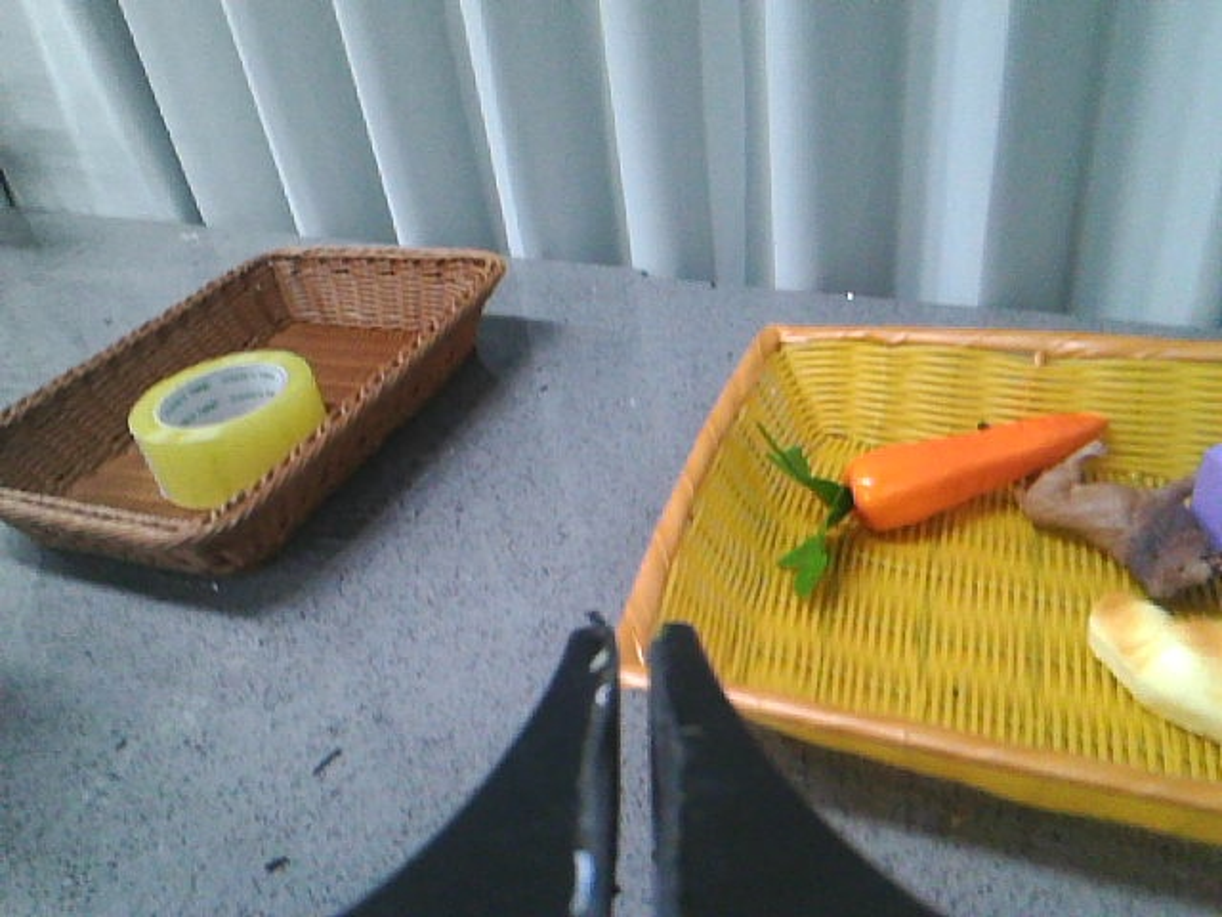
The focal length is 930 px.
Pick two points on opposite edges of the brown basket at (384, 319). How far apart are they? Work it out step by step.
True size ≈ 34.4 cm
Edges: (41, 542), (498, 257)
Apparent size = √((498 - 41)² + (542 - 257)²) = 539 px
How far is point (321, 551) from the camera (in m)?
0.54
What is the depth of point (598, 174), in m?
0.82
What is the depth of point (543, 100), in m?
0.80
